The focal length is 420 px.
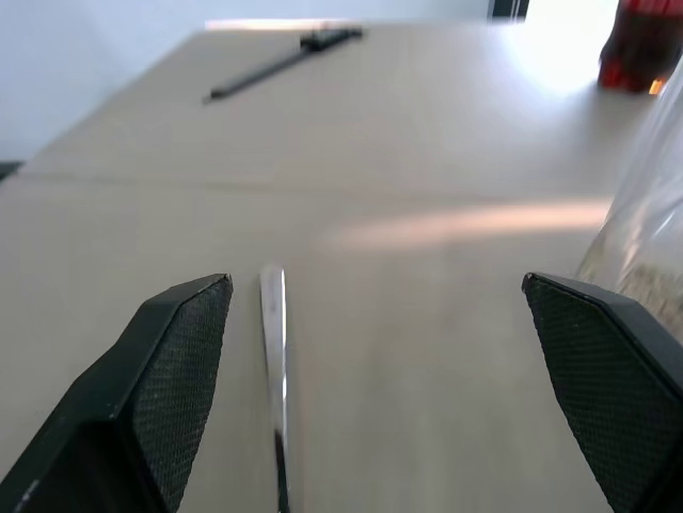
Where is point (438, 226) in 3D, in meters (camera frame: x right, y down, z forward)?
(0.055, -0.018, 0.244)

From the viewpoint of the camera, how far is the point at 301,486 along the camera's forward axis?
0.470ft

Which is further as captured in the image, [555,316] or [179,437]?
[555,316]

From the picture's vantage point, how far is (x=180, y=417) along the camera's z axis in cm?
6.9

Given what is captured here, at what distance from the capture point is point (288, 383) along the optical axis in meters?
0.174

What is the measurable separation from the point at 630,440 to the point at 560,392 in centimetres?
2.1

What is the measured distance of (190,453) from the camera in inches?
2.84

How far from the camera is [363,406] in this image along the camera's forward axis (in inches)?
6.49

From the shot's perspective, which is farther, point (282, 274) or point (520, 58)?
point (520, 58)

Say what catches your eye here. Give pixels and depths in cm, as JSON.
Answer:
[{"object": "spoon", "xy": [274, 363], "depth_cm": 18.1}]

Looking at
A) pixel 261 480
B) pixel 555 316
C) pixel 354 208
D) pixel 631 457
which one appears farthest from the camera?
pixel 354 208

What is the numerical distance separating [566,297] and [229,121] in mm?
345

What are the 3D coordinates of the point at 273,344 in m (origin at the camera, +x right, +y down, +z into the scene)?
(-0.031, 0.039, 0.188)

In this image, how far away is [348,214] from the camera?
0.257m

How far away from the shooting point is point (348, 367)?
0.178 meters

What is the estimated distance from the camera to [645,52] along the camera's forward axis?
33.7 cm

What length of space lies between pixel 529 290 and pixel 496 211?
160mm

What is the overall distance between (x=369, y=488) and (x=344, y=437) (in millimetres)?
20
